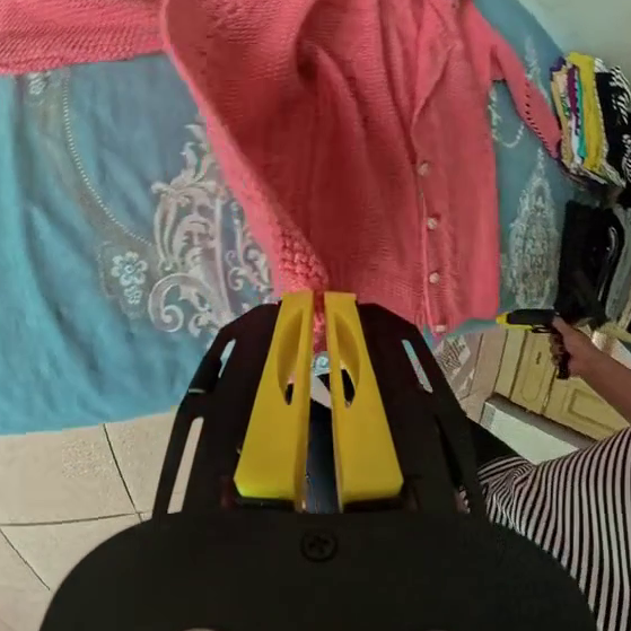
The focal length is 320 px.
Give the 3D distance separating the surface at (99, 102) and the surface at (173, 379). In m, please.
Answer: 0.330 meters
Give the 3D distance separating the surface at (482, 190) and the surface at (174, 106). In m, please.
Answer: 0.514 meters
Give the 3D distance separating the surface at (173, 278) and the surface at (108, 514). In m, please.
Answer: 1.235 meters
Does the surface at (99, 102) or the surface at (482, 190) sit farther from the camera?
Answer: the surface at (482, 190)
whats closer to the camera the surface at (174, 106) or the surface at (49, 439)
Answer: the surface at (174, 106)
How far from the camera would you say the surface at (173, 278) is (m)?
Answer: 0.336 meters
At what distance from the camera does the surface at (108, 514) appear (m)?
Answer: 0.960 meters
